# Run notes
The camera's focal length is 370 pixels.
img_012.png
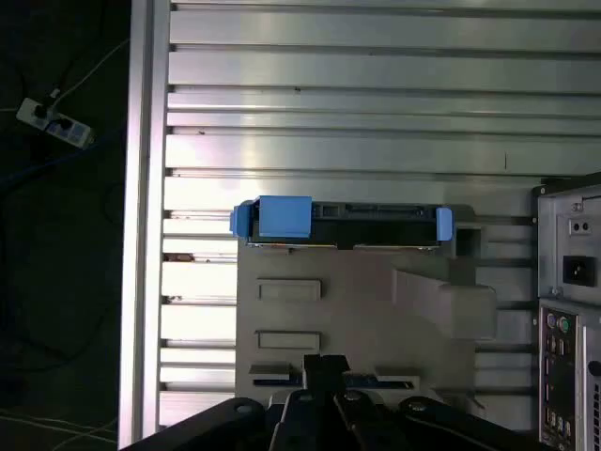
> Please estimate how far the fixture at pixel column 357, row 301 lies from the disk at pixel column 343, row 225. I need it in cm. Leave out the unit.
16.2
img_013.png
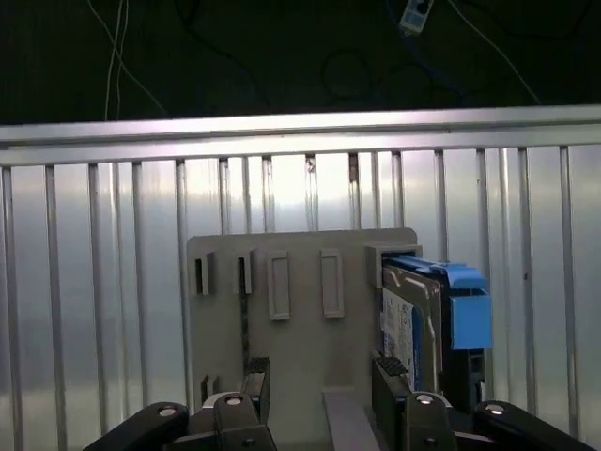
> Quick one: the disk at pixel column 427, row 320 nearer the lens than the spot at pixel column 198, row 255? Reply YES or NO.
YES.
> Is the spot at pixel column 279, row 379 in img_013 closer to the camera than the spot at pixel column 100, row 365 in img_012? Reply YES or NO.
YES.
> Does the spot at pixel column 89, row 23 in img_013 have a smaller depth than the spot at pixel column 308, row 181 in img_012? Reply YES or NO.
NO.
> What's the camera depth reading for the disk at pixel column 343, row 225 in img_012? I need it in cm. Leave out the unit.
19.2
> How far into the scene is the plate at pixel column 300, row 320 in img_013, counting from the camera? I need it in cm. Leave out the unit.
33.4
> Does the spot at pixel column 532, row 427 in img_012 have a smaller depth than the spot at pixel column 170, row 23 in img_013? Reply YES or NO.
YES.
